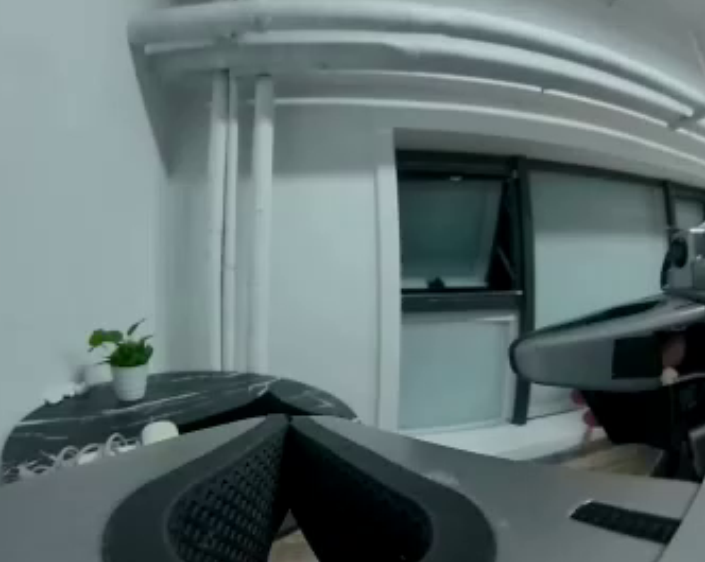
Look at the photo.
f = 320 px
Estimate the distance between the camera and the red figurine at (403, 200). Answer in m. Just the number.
No red figurine visible.
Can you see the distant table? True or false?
True.
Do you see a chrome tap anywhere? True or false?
False.
